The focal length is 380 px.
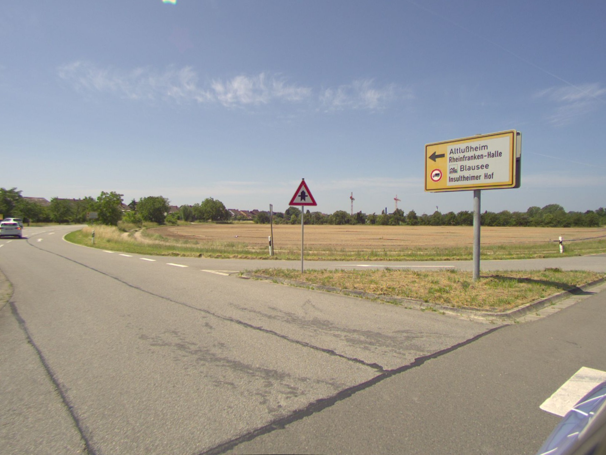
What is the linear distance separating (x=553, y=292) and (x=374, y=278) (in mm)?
3831

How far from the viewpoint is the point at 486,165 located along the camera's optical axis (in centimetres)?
929

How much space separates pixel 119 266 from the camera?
13.6 metres

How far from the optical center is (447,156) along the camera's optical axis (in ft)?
32.7

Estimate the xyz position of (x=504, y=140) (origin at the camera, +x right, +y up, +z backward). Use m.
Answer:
(4.64, 1.94, -8.96)

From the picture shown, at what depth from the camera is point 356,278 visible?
32.3 ft

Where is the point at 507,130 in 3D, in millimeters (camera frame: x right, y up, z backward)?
(4707, 2153, -8960)

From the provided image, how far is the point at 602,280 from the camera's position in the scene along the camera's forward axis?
35.7ft

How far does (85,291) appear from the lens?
27.3 ft

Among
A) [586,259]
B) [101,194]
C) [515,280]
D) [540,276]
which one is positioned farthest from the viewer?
[101,194]

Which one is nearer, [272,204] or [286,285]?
[286,285]

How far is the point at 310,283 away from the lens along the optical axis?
31.4 ft

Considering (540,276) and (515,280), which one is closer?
(515,280)

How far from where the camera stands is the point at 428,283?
9.11 m

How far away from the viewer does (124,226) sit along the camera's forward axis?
75802 mm

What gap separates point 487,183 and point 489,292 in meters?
4.05

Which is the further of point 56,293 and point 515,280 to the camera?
point 515,280

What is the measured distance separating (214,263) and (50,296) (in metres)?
7.68

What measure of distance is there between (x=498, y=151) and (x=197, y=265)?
34.4ft

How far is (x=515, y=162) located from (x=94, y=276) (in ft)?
37.9

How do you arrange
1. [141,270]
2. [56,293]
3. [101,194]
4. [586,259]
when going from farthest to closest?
[101,194], [586,259], [141,270], [56,293]

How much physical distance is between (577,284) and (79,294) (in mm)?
11736

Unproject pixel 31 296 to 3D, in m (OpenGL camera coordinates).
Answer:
(-5.76, -1.40, -7.66)
